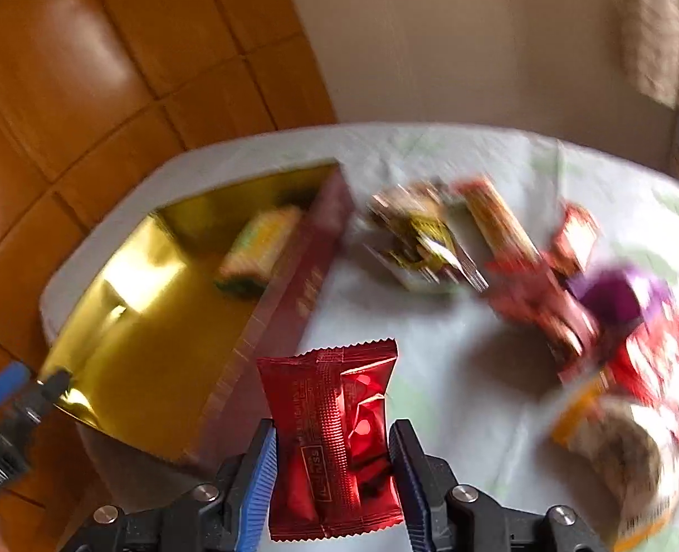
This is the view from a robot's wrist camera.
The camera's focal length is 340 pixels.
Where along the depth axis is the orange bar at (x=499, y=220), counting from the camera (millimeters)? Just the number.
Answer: 232
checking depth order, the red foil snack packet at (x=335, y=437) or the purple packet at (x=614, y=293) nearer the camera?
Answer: red foil snack packet
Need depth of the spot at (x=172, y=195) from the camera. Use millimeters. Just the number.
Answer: 570
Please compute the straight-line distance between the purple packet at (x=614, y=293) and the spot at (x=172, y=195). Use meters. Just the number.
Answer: 0.645
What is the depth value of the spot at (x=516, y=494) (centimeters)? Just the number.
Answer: 12.5
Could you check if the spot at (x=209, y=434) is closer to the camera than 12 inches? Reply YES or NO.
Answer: YES
